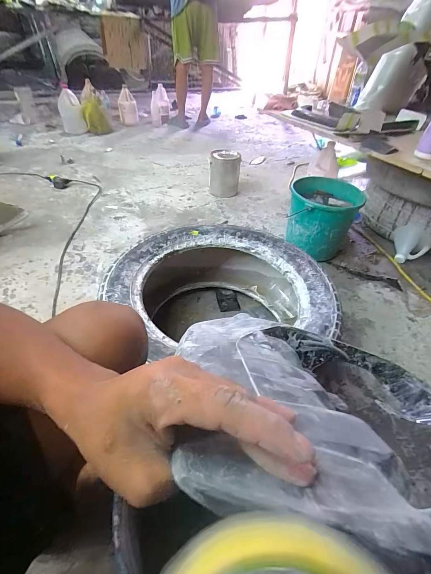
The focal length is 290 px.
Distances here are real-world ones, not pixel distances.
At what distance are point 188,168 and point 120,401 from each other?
1.947 m

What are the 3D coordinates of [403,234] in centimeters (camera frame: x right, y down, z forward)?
(83.6, -23.4, 130.5)

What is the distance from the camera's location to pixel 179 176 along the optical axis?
5.994 feet

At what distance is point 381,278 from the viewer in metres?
1.166

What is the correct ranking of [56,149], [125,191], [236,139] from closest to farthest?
[125,191] → [56,149] → [236,139]

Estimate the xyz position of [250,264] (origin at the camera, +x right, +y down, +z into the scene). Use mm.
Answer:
(120, -75, 991)

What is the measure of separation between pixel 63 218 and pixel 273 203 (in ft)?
3.530

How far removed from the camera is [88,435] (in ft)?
0.575

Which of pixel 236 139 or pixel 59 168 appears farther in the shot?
pixel 236 139

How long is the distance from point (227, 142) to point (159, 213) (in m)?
1.354

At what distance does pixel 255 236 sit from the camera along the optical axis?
914 mm

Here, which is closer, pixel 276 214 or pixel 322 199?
pixel 322 199

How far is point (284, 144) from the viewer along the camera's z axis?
245.6cm

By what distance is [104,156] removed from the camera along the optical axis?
2.051m

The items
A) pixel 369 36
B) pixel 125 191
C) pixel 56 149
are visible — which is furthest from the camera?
pixel 56 149

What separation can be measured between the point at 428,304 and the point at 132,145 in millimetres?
2138

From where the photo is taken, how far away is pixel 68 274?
3.568 feet

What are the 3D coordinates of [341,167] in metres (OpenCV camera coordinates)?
(0.887, -0.840, 2.064)

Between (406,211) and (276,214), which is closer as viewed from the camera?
(406,211)

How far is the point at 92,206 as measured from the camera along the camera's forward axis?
1476 millimetres

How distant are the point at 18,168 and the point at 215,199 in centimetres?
126.9

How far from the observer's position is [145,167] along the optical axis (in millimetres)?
1902

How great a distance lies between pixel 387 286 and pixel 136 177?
1480 mm
